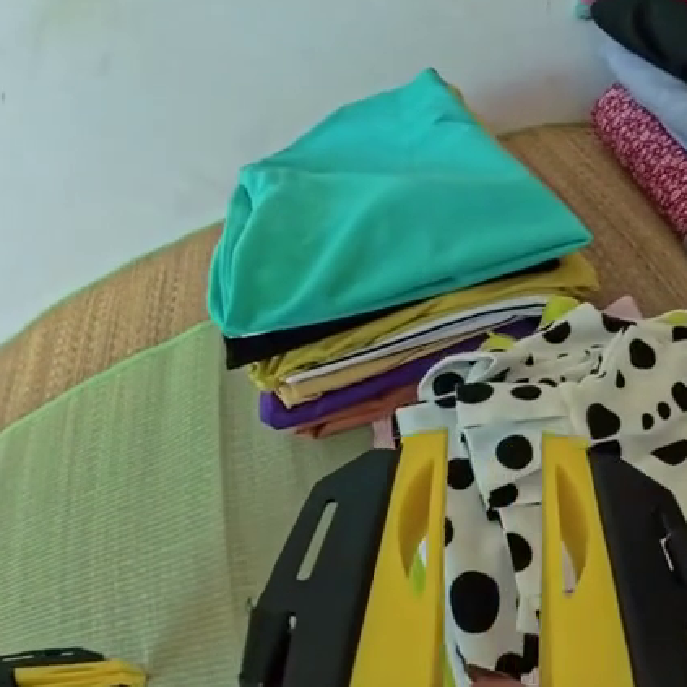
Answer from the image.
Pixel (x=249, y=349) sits 17.6 inches from the camera.
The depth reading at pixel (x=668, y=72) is 19.4 inches.
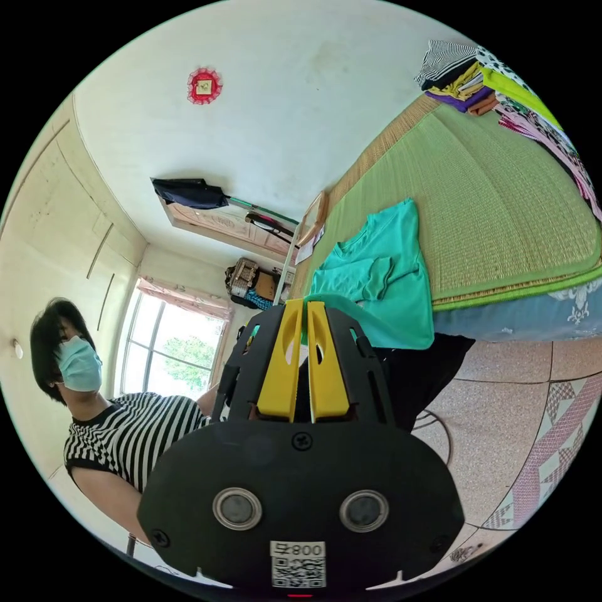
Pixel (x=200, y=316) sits 127.9 inches from the camera.
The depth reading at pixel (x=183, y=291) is 118.0 inches.
